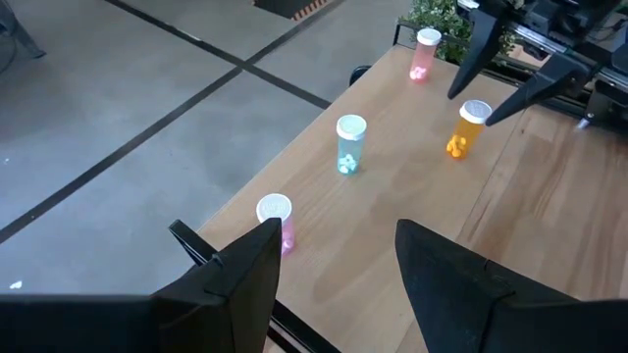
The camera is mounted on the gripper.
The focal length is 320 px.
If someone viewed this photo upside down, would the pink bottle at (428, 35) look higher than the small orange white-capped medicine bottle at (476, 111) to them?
no

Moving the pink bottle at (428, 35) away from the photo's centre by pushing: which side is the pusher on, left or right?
left

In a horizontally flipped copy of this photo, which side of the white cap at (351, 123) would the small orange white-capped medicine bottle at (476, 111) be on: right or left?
left

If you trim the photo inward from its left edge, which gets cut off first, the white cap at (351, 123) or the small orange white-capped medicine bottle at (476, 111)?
the white cap

